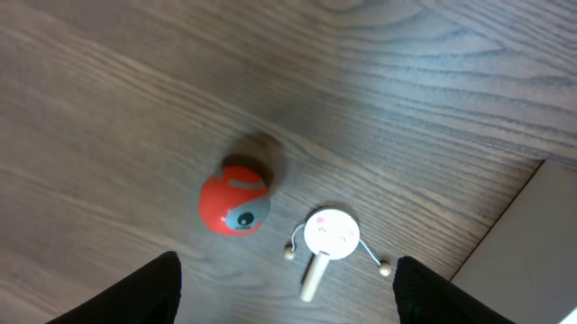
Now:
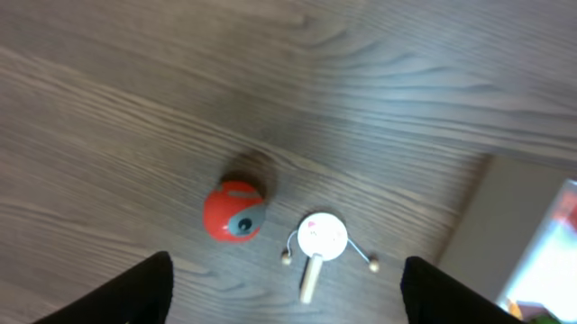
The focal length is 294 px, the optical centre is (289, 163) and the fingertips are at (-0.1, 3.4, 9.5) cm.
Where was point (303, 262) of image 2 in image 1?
[307, 258]
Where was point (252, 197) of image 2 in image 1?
[256, 188]
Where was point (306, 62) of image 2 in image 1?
[332, 31]
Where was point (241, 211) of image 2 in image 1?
[242, 203]
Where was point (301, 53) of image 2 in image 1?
[328, 19]
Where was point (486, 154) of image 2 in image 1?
[537, 160]
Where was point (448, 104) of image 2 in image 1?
[502, 98]
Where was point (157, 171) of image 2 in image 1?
[152, 146]
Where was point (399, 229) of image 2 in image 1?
[419, 234]
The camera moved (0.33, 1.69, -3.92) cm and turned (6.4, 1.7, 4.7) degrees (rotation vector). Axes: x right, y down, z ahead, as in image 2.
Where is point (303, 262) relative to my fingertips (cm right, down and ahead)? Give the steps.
Match in image 1: (307, 258)
Lens distortion: small
With the camera's turn undone = (307, 258) rotated by (-6.4, -1.7, -4.7) degrees = (308, 294)
Parallax in y = 294 - 262 = 32 px
Pixels from centre = 294 - 163 = 131 px
Depth = (focal length × move down - pixels from centre × move ahead) / parallax = (294 × 1.69 - 131 × (-3.92)) / 32 = (496.86 - (-513.52)) / 32 = 1010.38 / 32 = 31.6 cm
Right of the camera = (x - centre x) × depth / focal length = (303 - 289) × 31.6 / 294 = 1.5 cm
Down from the camera = (y - centre y) × depth / focal length = (262 - 163) × 31.6 / 294 = 10.6 cm
Offset = (right, down, depth) - fingertips = (1.5, 10.6, 31.6) - (-0.1, 3.4, 9.5) = (1.6, 7.2, 22.1) cm
If I closed now, would that point be between the fingertips? no
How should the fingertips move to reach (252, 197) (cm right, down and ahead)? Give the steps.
Match in image 1: (256, 188)
Lens distortion: small
With the camera's turn undone = (256, 188) rotated by (-6.4, -1.7, -4.7) degrees = (250, 225)
Parallax in y = 225 - 197 = 28 px
Pixels from centre = 225 - 163 = 62 px
Depth = (focal length × move down - pixels from centre × move ahead) / parallax = (294 × 1.69 - 62 × (-3.92)) / 28 = (496.86 - (-243.04)) / 28 = 739.9 / 28 = 26.4 cm
Right of the camera = (x - centre x) × depth / focal length = (252 - 289) × 26.4 / 294 = -3.3 cm
Down from the camera = (y - centre y) × depth / focal length = (197 - 163) × 26.4 / 294 = 3.1 cm
Offset = (right, down, depth) - fingertips = (-3.3, 3.1, 26.4) - (-0.1, 3.4, 9.5) = (-3.2, -0.3, 16.9) cm
If I closed now, would that point be between the fingertips? no
